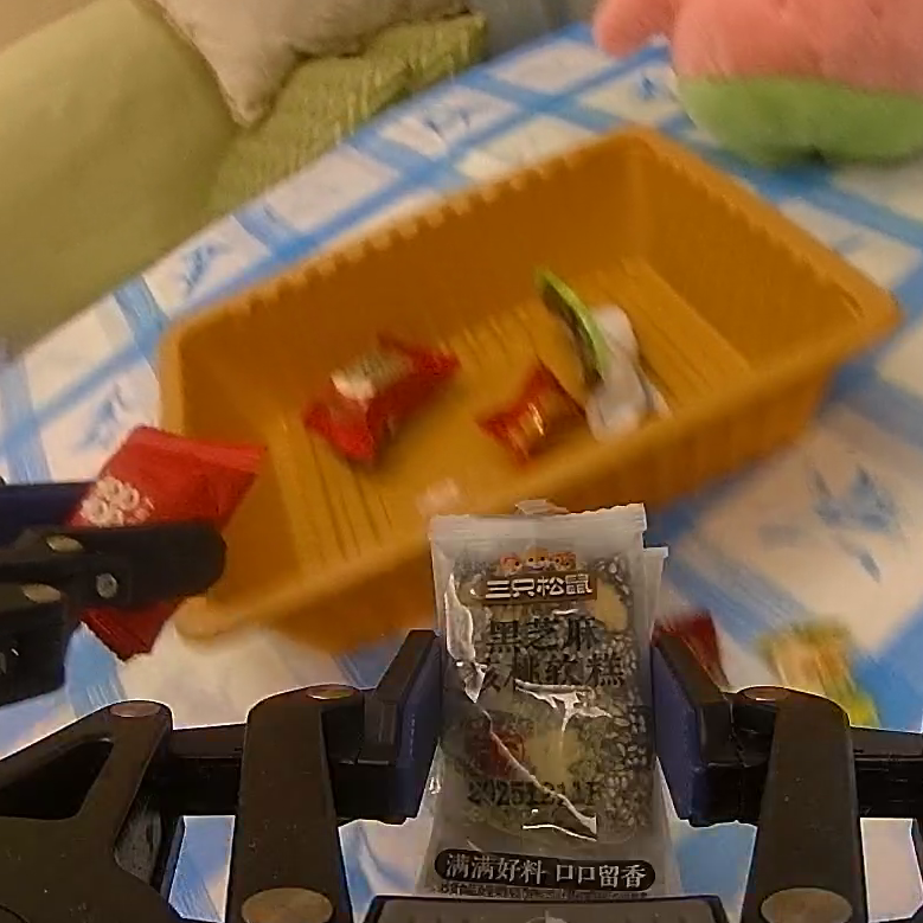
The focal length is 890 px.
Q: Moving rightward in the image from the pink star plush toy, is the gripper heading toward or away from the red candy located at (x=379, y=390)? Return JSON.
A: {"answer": "away from"}
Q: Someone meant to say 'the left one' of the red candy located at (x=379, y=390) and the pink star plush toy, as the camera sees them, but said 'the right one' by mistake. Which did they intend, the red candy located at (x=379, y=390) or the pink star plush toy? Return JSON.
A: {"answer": "the red candy"}
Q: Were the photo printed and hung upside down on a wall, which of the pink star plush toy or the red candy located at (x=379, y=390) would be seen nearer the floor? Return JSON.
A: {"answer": "the pink star plush toy"}
